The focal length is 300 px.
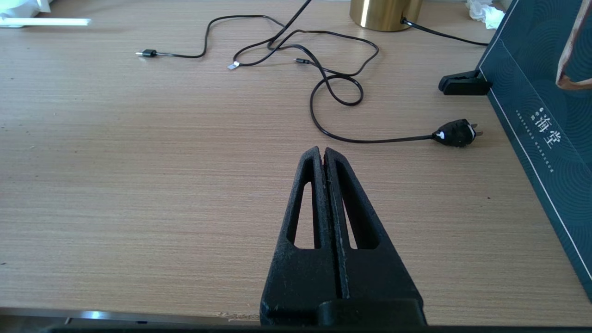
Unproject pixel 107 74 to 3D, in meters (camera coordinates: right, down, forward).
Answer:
(-0.278, -0.140, 0.436)

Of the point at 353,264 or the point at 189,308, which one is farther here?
the point at 189,308

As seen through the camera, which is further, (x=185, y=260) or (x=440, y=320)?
(x=185, y=260)

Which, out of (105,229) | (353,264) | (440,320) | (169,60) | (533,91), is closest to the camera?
(353,264)

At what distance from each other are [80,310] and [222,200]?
148mm

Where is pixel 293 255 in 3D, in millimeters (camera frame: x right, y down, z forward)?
(-1, 23, 80)

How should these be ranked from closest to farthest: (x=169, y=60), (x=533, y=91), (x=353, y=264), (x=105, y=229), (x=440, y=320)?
(x=353, y=264) → (x=440, y=320) → (x=105, y=229) → (x=533, y=91) → (x=169, y=60)

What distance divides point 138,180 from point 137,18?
365 millimetres

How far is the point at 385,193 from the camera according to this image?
311mm

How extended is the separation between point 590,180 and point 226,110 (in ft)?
1.244

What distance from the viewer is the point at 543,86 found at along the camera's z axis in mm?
307

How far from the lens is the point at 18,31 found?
1.672ft

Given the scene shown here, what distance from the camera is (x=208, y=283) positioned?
0.259m

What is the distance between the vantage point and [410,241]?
0.920ft

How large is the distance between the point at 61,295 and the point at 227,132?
0.726 ft

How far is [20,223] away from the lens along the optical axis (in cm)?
29.6

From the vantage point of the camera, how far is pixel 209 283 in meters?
0.259

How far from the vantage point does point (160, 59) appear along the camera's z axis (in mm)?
454

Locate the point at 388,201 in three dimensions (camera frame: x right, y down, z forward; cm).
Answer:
(9.5, 3.3, 30.5)

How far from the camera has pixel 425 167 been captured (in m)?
0.331

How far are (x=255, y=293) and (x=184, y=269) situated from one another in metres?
0.069

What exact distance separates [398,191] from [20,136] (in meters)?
0.457
